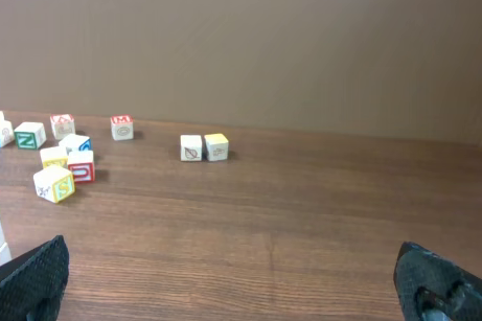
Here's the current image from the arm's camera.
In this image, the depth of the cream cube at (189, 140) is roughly 50.3 centimetres.
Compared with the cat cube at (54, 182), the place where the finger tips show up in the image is lower.
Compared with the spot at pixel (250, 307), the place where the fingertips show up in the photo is higher.
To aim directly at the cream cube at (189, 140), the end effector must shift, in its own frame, down.
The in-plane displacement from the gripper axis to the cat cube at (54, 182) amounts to 20.3 centimetres left and 13.8 centimetres down.
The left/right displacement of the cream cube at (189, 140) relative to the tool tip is 6.5 centimetres left.
